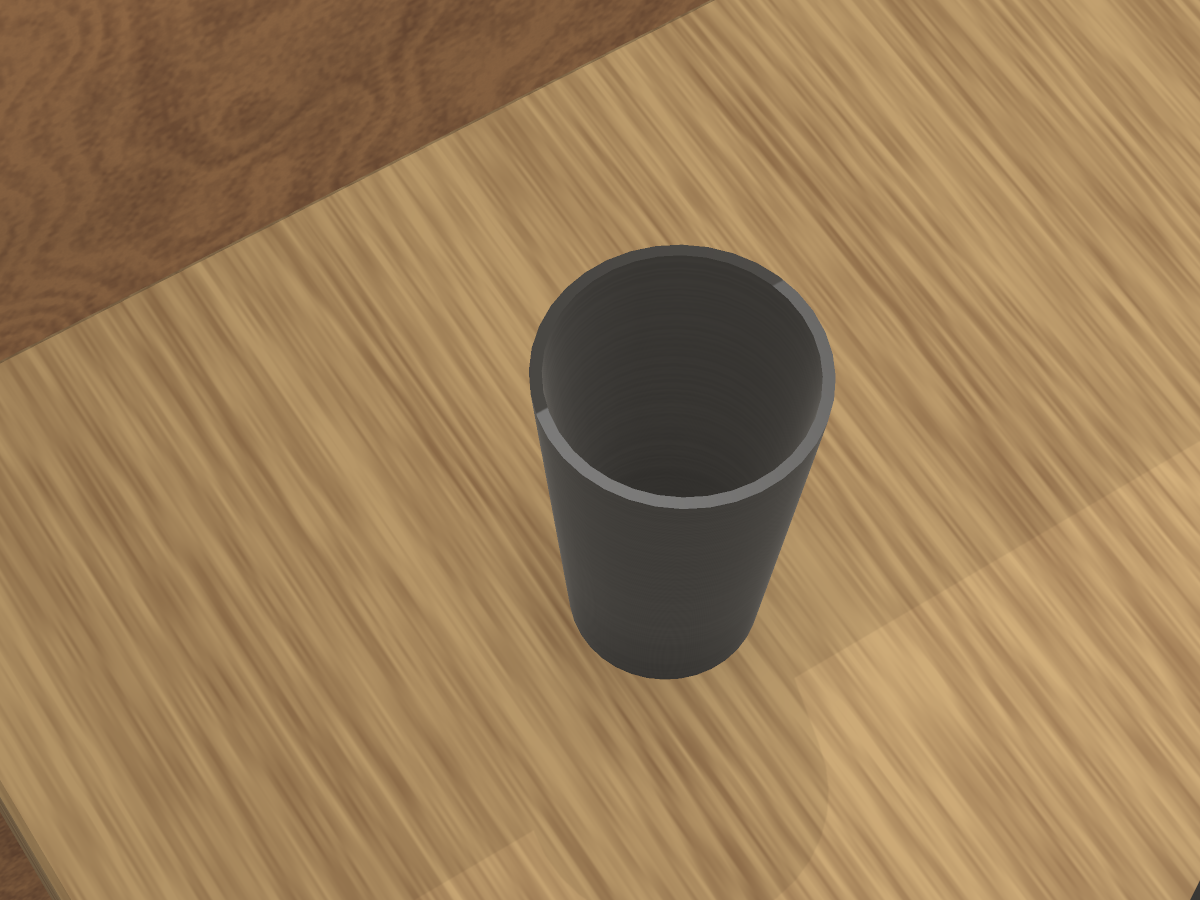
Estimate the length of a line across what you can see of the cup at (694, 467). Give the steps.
True span ≈ 6.8 cm
Edges: (533, 408), (796, 505)
Apparent span = √((796 - 533)² + (505 - 408)²) = 280 px
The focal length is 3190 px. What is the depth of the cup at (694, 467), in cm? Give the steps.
Distance from the camera = focal length · true span / apparent span = 3190 · 6.8 / 280 = 77.5 cm
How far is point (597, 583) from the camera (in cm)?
78.1
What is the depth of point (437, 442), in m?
0.858
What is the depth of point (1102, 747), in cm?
81.8
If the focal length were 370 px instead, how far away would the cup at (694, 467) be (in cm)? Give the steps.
Distance from the camera = focal length · true span / apparent span = 370 · 6.8 / 280 = 9.0 cm
